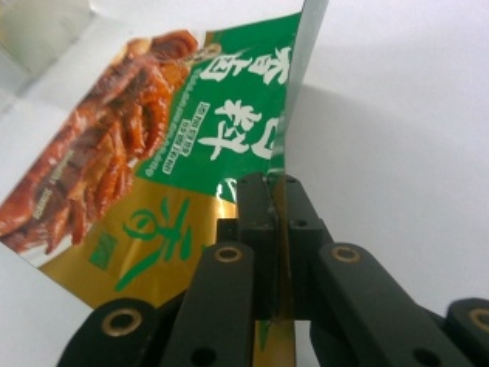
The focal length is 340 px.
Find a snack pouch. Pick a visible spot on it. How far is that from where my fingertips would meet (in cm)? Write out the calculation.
Where the fingertips would meet: at (262, 200), depth ~ 11.2 cm
Snack pouch: at (110, 211), depth ~ 18.4 cm
Ahead = object depth - fingertip depth = 18.4 - 11.2 = 7.2 cm
Right of the fingertips ~ -7.8 cm
Down from the fingertips ~ 1.0 cm
Total distance = sqrt(ahead**2 + right**2 + down**2) = sqrt(7.2**2 + (-7.8)**2 + 1.0**2) = 10.7 cm
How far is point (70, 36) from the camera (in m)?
0.263
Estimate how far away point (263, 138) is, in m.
0.176
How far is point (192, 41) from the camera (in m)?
0.235
